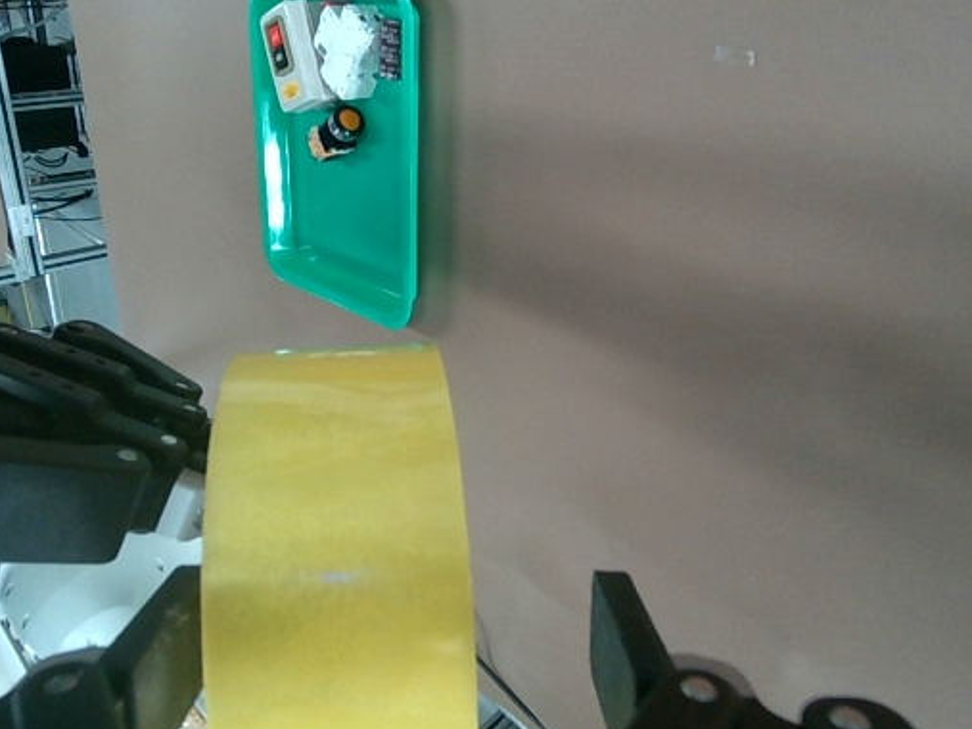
What translation, sideways and vertical only, points the jaws at the tape at (334, 572) in inches? Leave out the unit. Use signs: + is left and up.
[+0.5, +0.7]
How far into the scene is the tape at (334, 572), counting from the camera in inches? Leave out the unit.
5.3
